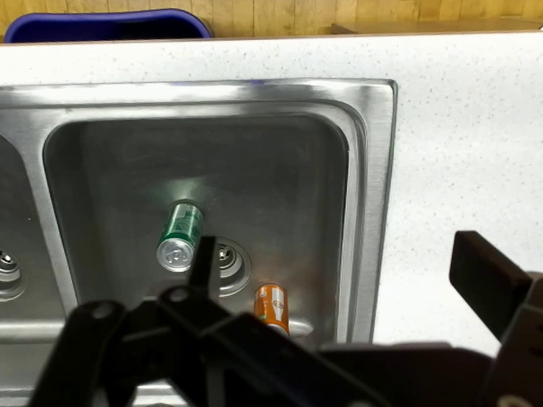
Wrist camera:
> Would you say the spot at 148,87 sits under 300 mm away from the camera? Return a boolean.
false
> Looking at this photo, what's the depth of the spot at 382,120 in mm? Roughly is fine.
473 mm
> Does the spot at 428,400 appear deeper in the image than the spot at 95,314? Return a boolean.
false
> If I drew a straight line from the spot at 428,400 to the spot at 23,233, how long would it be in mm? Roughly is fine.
711 mm
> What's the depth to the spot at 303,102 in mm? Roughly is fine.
477 mm
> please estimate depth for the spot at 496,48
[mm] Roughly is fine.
450 mm
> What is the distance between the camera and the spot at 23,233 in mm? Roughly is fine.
660 mm
